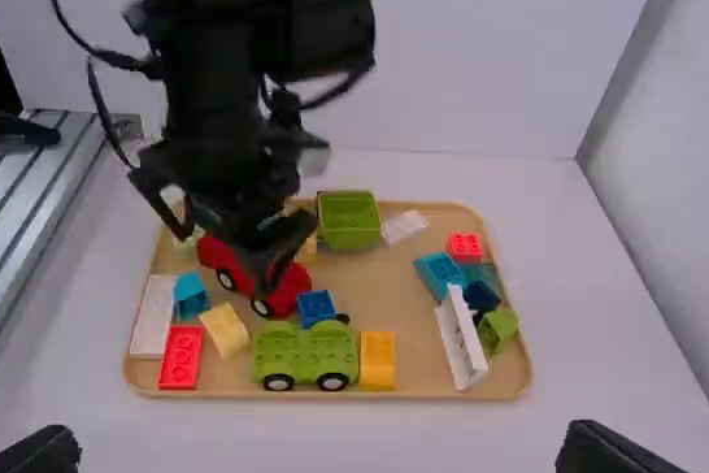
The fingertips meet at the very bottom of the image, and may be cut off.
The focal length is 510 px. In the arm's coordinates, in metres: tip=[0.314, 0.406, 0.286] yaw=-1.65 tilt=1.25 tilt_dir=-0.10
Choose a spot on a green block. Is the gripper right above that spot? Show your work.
Green block: pixel (500, 324)
Where the gripper would land: below the image
Offset right in the image ≈ 0.188 m
Offset up in the image ≈ 0.262 m
Image right, in the arm's axes = (cos(yaw), sin(yaw)) = (cos(-1.65), sin(-1.65)) = (-0.079, -0.997)
Image up, in the arm's axes = (-sin(yaw), cos(yaw)) = (0.997, -0.079)
Move = offset right × image right + offset up × image up = 0.188 × (-0.079, -0.997) + 0.262 × (0.997, -0.079) = (0.246, -0.208) m
New position = tip + move = (0.314, 0.406) + (0.246, -0.208) = (0.560, 0.198) m
Length of the move = √(0.246² + (-0.208)²) = 0.322 m
Lined up (within 0.02 m)? 0.322 ≥ 0.02, so no
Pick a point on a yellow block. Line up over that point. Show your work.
Yellow block: pixel (375, 343)
Where the gripper would land: below the image
Offset right in the image ≈ 0.068 m
Offset up in the image ≈ 0.242 m
Image right, in the arm's axes = (cos(yaw), sin(yaw)) = (cos(-1.65), sin(-1.65)) = (-0.079, -0.997)
Image up, in the arm's axes = (-sin(yaw), cos(yaw)) = (0.997, -0.079)
Move = offset right × image right + offset up × image up = 0.068 × (-0.079, -0.997) + 0.242 × (0.997, -0.079) = (0.236, -0.087) m
New position = tip + move = (0.314, 0.406) + (0.236, -0.087) = (0.550, 0.319) m
Length of the move = √(0.236² + (-0.087)²) = 0.252 m
Already lined up (within 0.02 m)? 0.252 ≥ 0.02, so no
